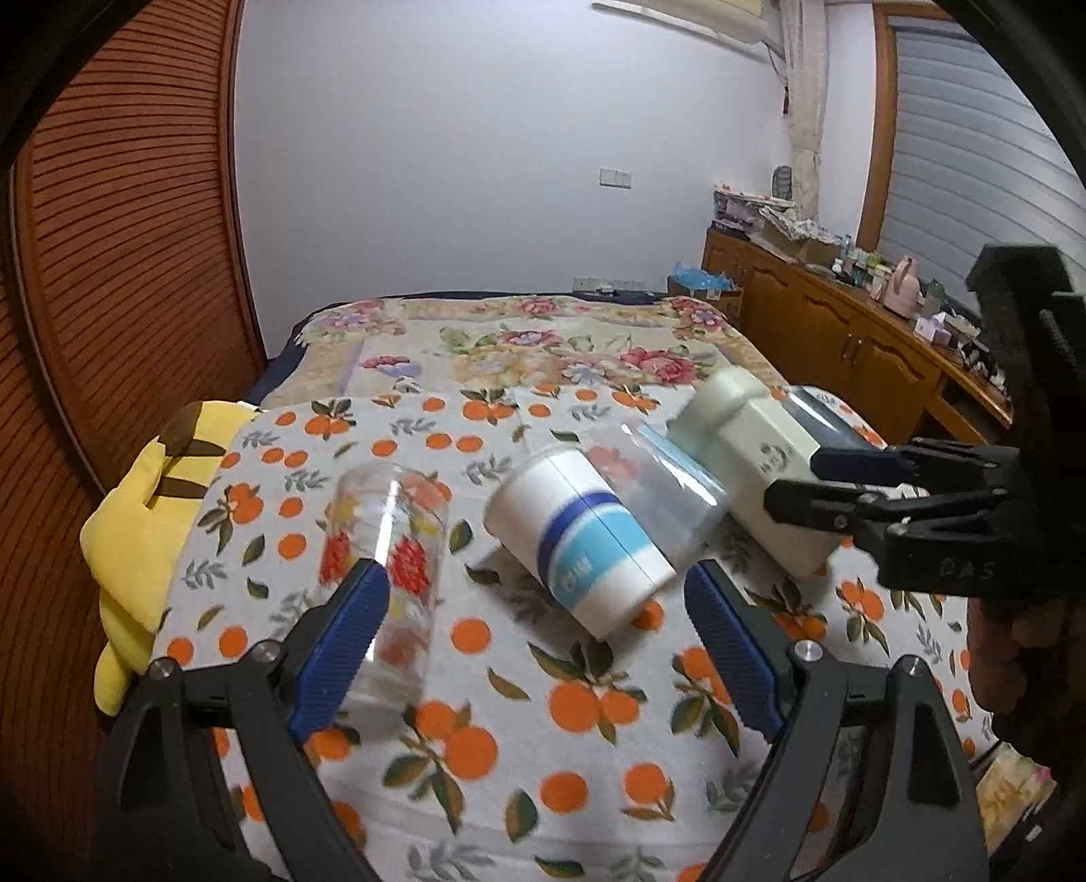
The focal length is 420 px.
With respect to the dark blue cup @ (822, 414), the orange-print cloth @ (476, 747) is positioned to the left in the frame.
In terms of distance from the viewer, the cream bottle @ (754, 462) is, compared with the orange-print cloth @ (476, 747), farther.
Horizontal move in the image needed to bring the paper cup @ (577, 537) to the dark blue cup @ (822, 414): right.
the orange-print cloth @ (476, 747) is the destination; in depth from the camera, the dark blue cup @ (822, 414) goes closer
If the robot picked up the paper cup @ (577, 537), it would carry it to the cream bottle @ (754, 462) by moving it to the right in the frame.
the depth move for the dark blue cup @ (822, 414) to reach the paper cup @ (577, 537), relative to the camera, is closer
Considering only the image's vertical axis, the way the paper cup @ (577, 537) lies from the orange-print cloth @ (476, 747) is up.
